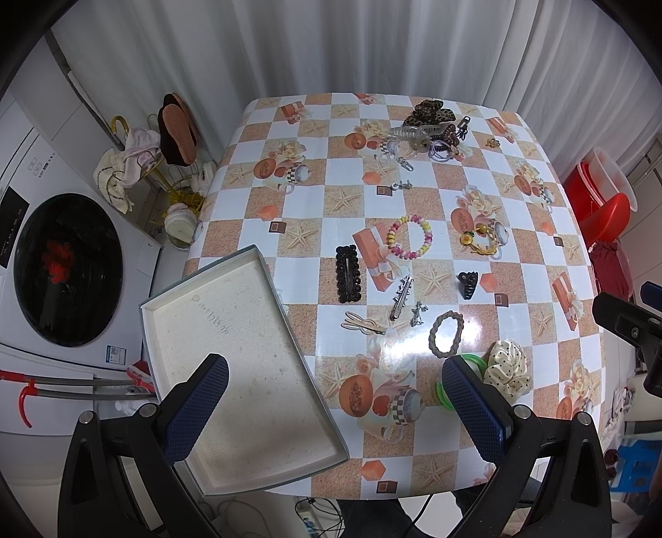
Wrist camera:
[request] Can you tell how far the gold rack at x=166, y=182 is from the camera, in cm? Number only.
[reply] 80.9
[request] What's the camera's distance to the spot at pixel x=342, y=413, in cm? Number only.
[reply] 28.1
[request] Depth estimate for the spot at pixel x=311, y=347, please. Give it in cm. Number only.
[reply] 31.0
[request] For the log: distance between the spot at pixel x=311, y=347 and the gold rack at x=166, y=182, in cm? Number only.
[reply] 95.0
